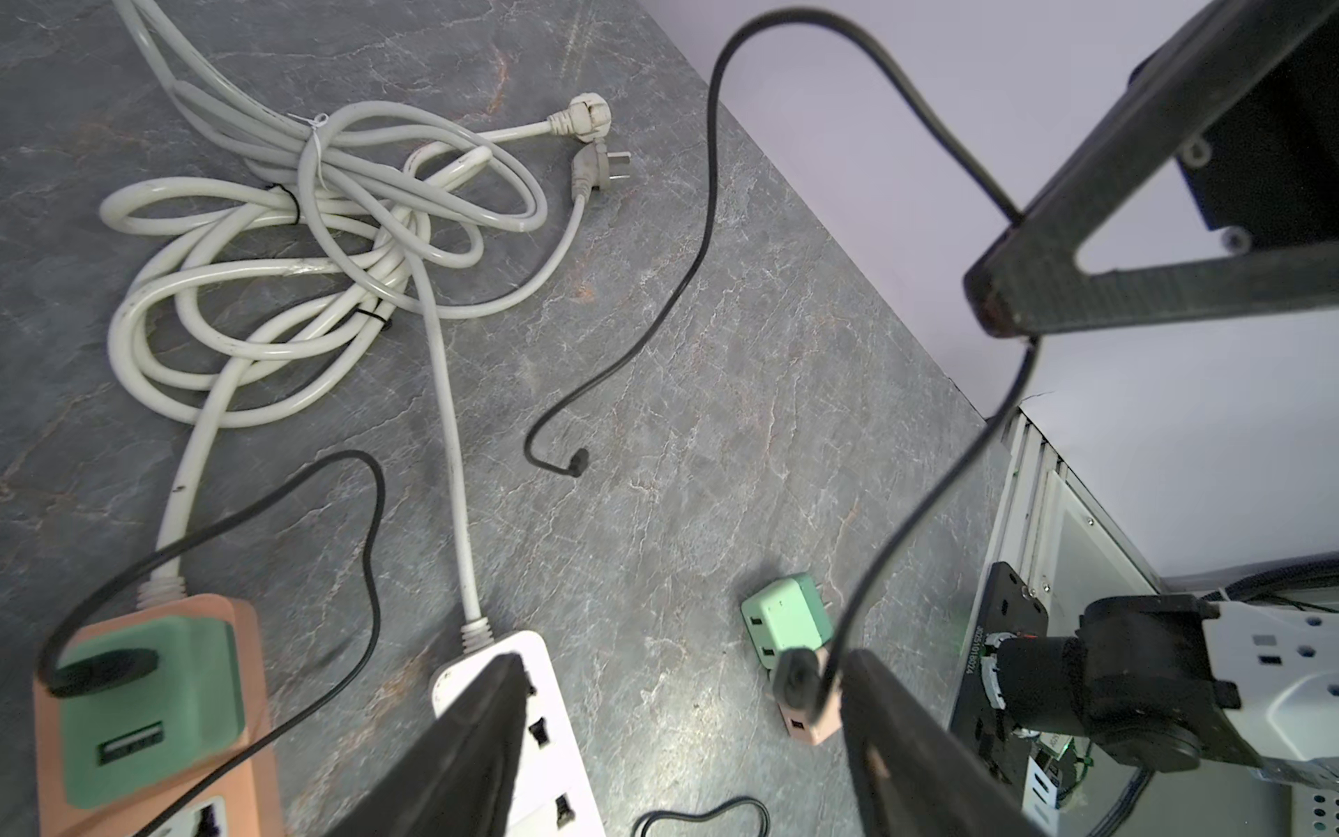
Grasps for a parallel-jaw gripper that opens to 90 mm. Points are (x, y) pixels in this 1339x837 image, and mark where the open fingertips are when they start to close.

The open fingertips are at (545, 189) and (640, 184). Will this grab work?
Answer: Yes

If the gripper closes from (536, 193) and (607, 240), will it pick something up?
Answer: Yes

